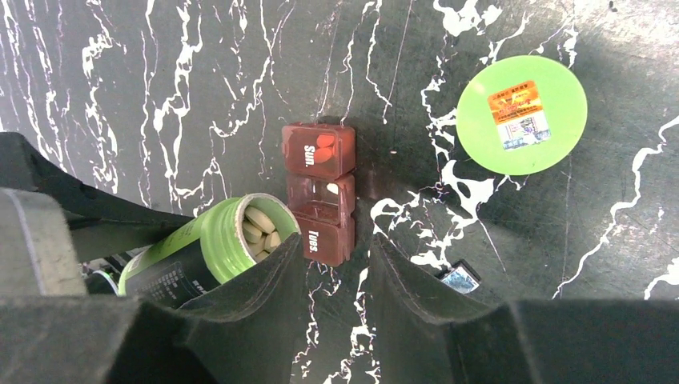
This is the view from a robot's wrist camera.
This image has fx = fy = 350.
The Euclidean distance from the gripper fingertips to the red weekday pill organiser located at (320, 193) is 64 millimetres.
